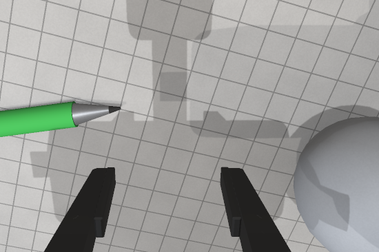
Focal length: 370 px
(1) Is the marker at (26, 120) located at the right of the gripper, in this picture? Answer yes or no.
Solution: No
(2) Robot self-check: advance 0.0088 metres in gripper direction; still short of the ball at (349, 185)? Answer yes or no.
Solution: Yes
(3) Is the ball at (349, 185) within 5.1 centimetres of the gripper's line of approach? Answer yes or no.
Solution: No
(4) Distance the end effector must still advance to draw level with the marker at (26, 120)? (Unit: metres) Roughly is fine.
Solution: 0.06 metres
